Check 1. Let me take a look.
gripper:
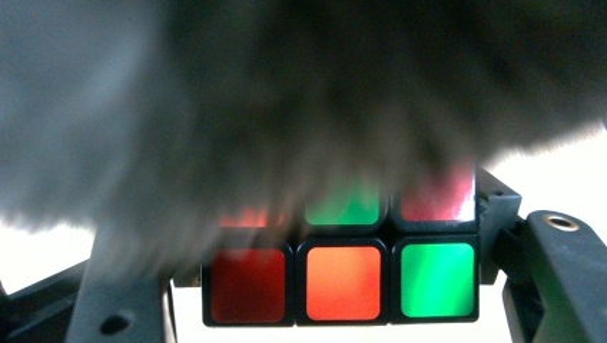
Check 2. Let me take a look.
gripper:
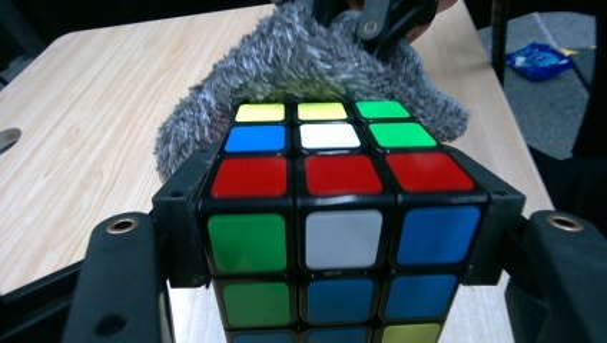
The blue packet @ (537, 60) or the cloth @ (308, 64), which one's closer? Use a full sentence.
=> Between the cloth @ (308, 64) and the blue packet @ (537, 60), the one that comes first in depth is the cloth.
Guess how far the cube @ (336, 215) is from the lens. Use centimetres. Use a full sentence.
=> The distance from the camera to the cube @ (336, 215) is 6.8 centimetres.
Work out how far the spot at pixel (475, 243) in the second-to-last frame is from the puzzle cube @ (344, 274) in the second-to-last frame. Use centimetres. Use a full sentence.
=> Measured point to point, the spot at pixel (475, 243) in the second-to-last frame and the puzzle cube @ (344, 274) in the second-to-last frame are 3.1 centimetres apart.
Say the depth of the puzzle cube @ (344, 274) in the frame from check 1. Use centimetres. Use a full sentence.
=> From where the picture was taken, the puzzle cube @ (344, 274) in the frame from check 1 is about 6.9 centimetres away.
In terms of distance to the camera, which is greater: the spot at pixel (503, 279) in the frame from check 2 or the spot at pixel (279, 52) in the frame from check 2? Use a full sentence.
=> As for the spot at pixel (503, 279) in the frame from check 2 and the spot at pixel (279, 52) in the frame from check 2, the farther away is the spot at pixel (503, 279) in the frame from check 2.
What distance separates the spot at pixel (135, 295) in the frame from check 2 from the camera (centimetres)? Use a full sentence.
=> The range from the camera to the spot at pixel (135, 295) in the frame from check 2 is 5.4 centimetres.
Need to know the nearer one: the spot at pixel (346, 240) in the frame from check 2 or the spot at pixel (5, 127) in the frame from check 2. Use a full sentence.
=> Between the spot at pixel (346, 240) in the frame from check 2 and the spot at pixel (5, 127) in the frame from check 2, the one closer to the camera is the spot at pixel (346, 240) in the frame from check 2.
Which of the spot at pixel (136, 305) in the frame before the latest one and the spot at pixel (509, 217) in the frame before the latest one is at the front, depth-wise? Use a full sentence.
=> Weighing the spot at pixel (136, 305) in the frame before the latest one against the spot at pixel (509, 217) in the frame before the latest one for camera distance, the nearer is the spot at pixel (136, 305) in the frame before the latest one.
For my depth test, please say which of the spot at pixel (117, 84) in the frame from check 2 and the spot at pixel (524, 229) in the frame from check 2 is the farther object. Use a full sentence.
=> Of the spot at pixel (117, 84) in the frame from check 2 and the spot at pixel (524, 229) in the frame from check 2, the one sitting further away is the spot at pixel (117, 84) in the frame from check 2.
